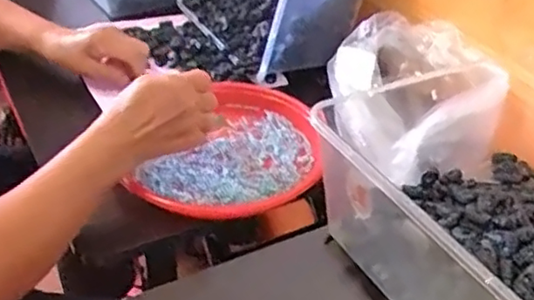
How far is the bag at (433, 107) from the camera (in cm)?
76.5
